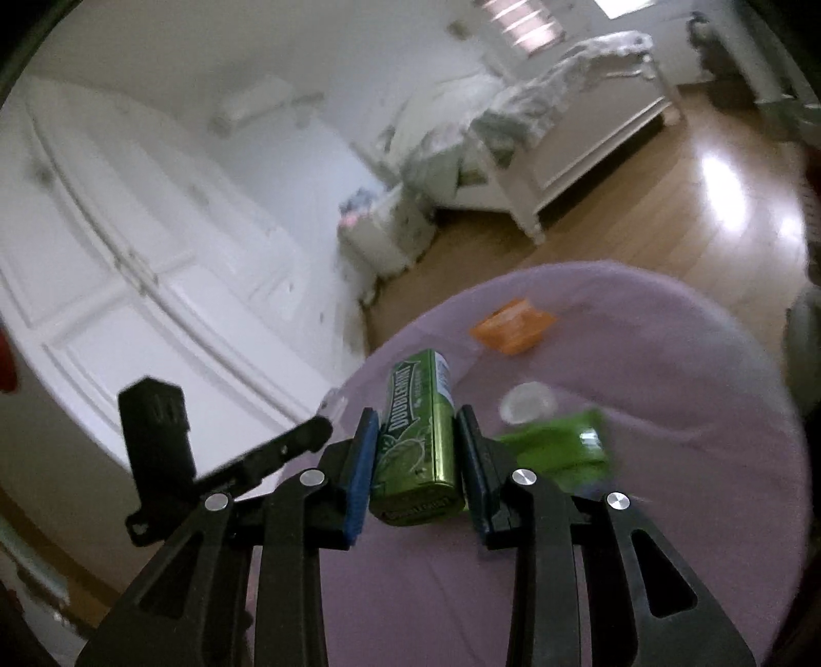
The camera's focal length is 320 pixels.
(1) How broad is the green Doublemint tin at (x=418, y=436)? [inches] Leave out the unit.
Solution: 1.1
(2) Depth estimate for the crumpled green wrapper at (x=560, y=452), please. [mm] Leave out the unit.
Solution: 183
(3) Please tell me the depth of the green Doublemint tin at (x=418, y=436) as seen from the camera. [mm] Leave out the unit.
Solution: 108
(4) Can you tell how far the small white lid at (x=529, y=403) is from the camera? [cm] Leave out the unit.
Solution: 23.6
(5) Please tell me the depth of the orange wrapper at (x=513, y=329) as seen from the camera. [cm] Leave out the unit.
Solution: 28.9
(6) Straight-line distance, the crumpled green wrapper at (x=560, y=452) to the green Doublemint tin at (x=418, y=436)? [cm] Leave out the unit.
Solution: 12.6
